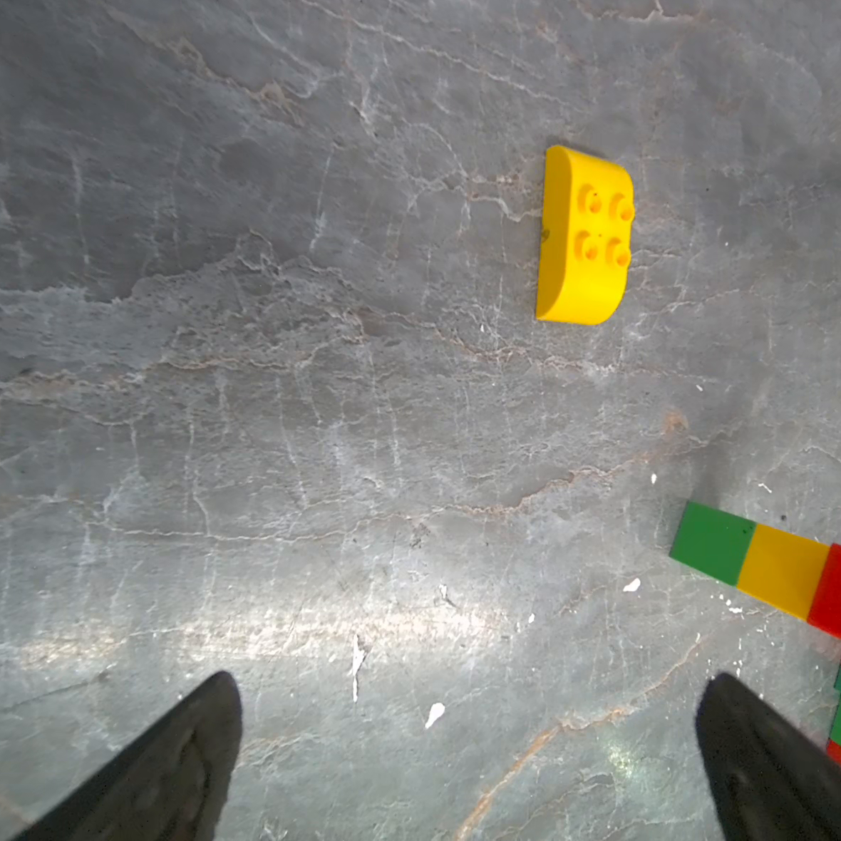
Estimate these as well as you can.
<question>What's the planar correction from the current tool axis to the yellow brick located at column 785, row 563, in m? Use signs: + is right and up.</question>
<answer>[+0.139, -0.061]</answer>
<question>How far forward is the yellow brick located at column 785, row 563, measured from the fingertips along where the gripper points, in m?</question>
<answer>0.100</answer>
